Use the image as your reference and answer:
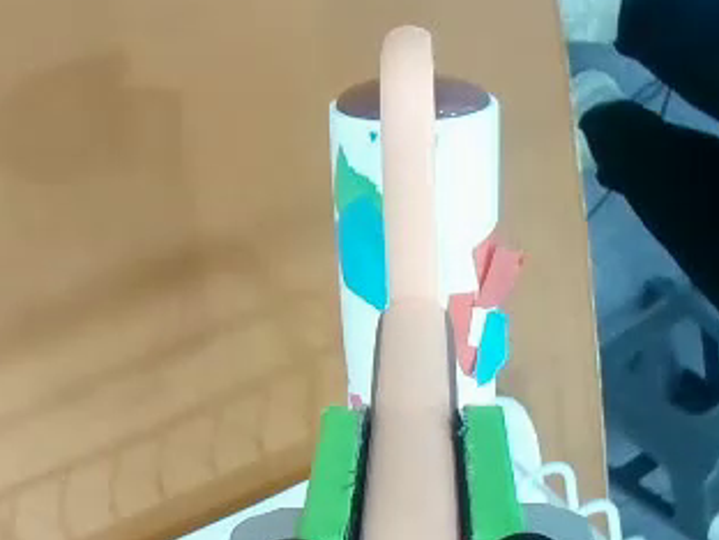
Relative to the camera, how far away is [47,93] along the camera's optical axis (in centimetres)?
28.4

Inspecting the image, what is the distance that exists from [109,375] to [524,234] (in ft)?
0.65

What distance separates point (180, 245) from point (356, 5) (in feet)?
0.38

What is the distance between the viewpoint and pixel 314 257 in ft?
1.15

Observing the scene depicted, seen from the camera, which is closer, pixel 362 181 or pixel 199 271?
pixel 362 181

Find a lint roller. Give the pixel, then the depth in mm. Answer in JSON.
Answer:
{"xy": [418, 234], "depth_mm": 165}

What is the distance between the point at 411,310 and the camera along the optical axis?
160 millimetres

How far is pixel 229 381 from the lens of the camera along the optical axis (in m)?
0.35

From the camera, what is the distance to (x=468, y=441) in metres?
0.14

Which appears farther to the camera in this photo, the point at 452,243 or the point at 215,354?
the point at 215,354

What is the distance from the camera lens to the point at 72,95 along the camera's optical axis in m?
0.29

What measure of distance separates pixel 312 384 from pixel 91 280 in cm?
11.1

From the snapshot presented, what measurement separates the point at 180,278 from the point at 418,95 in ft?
0.61

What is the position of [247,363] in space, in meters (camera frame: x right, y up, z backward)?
(-0.048, -0.040, -0.356)

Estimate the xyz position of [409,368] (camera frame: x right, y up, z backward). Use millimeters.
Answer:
(9, -17, -148)

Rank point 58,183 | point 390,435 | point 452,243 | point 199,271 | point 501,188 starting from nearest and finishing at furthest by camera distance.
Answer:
1. point 390,435
2. point 452,243
3. point 58,183
4. point 199,271
5. point 501,188

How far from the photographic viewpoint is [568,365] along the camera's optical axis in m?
0.43

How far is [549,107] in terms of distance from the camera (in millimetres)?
367
